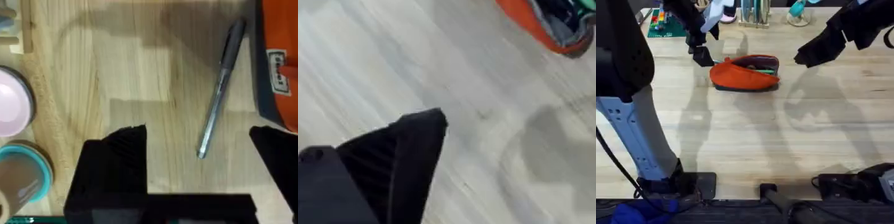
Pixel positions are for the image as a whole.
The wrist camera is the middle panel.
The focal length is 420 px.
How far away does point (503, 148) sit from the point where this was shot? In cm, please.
44.1 centimeters or so.
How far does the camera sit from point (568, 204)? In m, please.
Roughly 0.421 meters.
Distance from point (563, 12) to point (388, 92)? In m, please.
They're about 0.212 meters apart.
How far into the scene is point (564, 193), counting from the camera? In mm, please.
Roughly 421 millimeters from the viewpoint.
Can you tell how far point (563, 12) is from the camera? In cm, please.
About 37.5 centimeters from the camera.
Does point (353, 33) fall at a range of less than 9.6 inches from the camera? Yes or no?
no
